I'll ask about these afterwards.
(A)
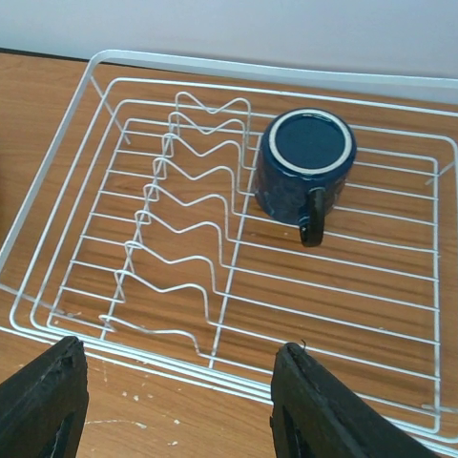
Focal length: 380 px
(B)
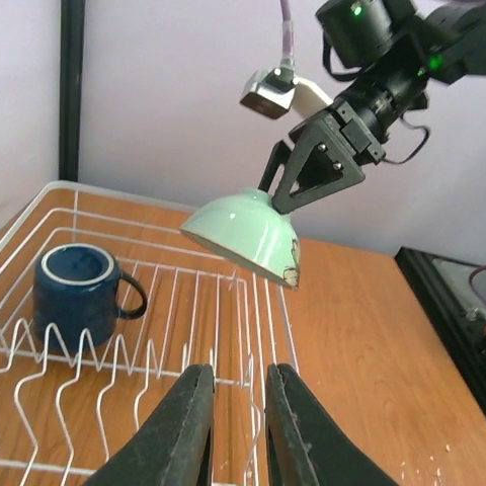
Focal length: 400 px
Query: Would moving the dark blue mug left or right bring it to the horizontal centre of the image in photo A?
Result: left
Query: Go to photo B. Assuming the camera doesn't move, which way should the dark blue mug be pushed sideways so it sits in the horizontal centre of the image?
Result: right
